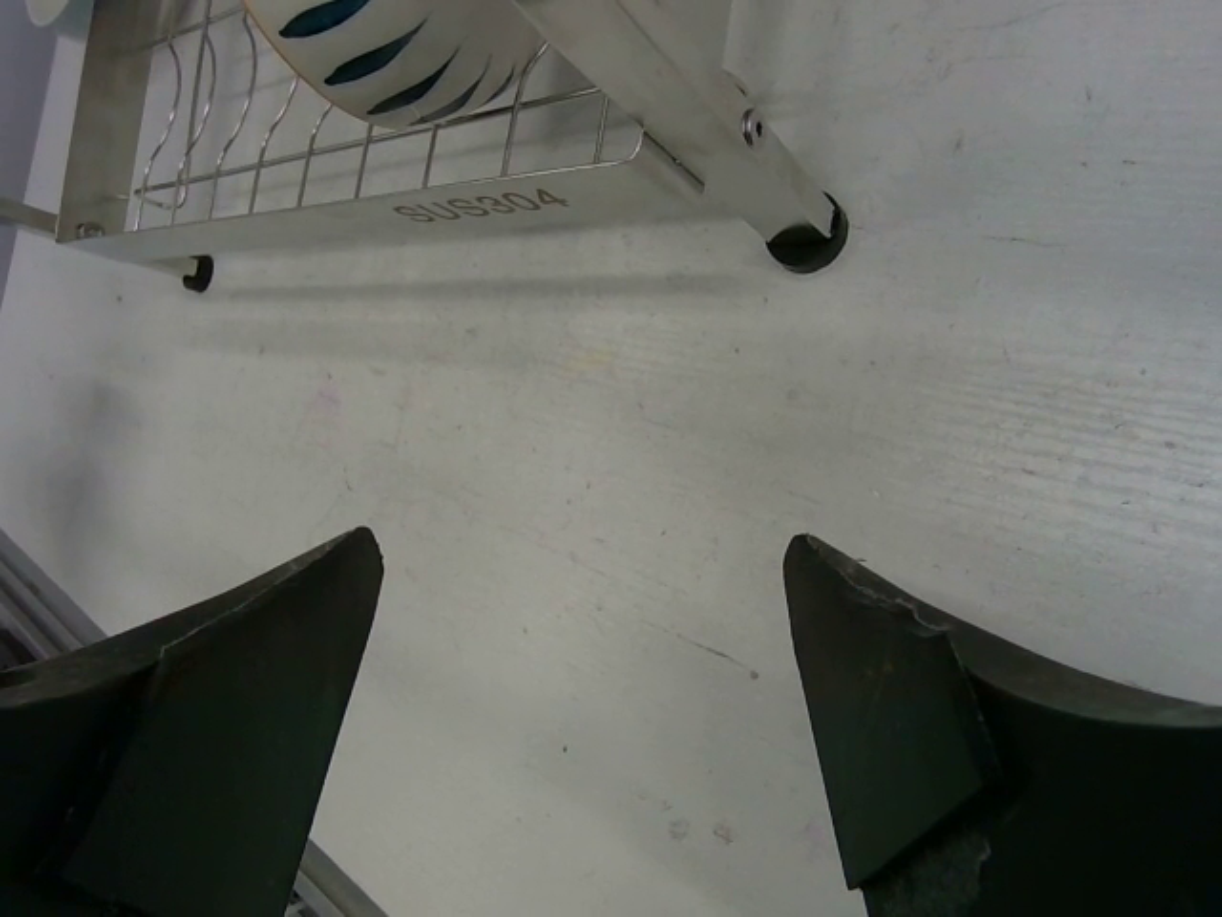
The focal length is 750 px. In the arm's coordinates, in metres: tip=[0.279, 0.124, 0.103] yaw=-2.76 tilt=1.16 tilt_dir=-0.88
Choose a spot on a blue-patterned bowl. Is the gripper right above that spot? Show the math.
Blue-patterned bowl: at (396, 62)
Spot straight below the gripper: (765, 570)
Offset right in the picture ≈ -0.057 m
Offset up in the picture ≈ 0.131 m
Picture right, in the arm's axes = (cos(yaw), sin(yaw)) = (cos(-2.76), sin(-2.76)) = (-0.928, -0.372)
Picture up, in the arm's axes = (-sin(yaw), cos(yaw)) = (0.372, -0.928)
Move = offset right * picture right + offset up * picture up = -0.057 * (-0.928, -0.372) + 0.131 * (0.372, -0.928) = (0.102, -0.100) m
Goal = tip + move = (0.279, 0.124) + (0.102, -0.100) = (0.381, 0.024) m
Length of the move = sqrt(0.102^2 + (-0.100)^2) = 0.143 m
Lined up (within 0.02 m)? 0.143 >= 0.02, so no
